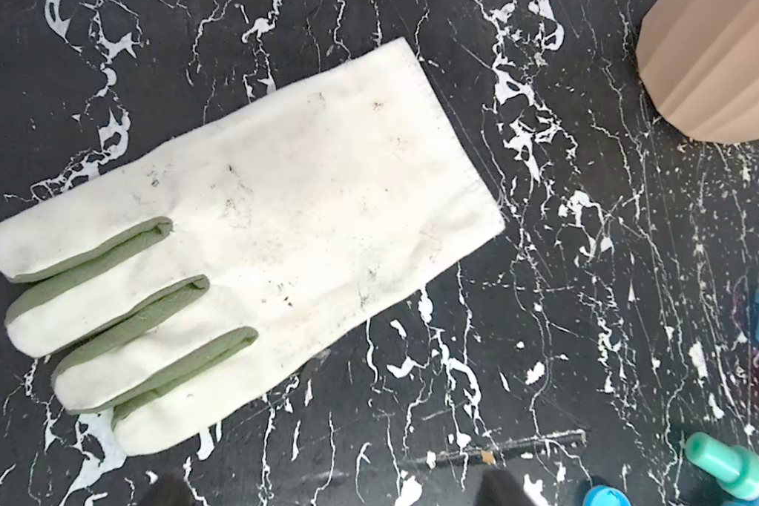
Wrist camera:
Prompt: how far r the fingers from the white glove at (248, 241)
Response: 18.4 cm

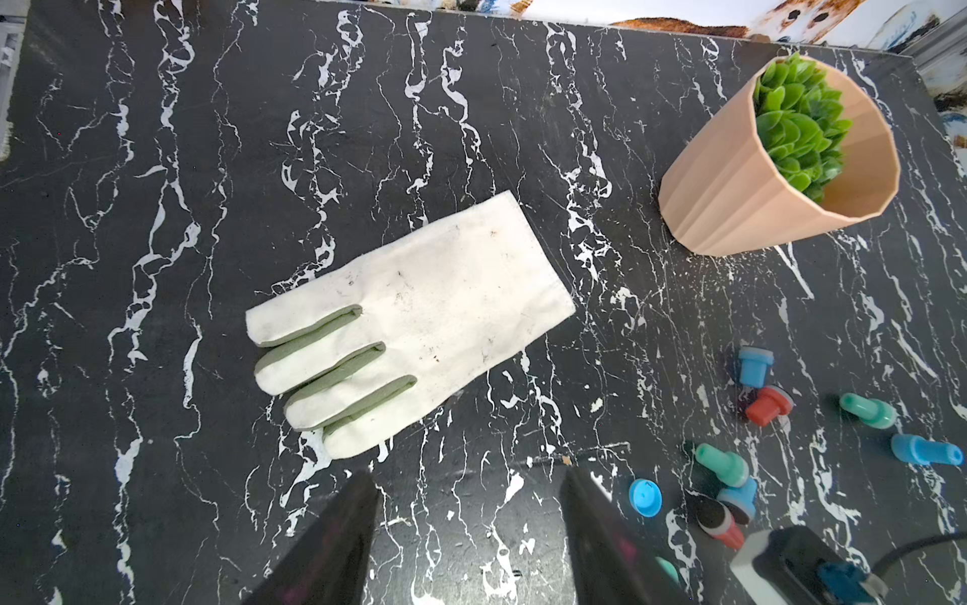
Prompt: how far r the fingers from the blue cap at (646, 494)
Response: 27.1 cm

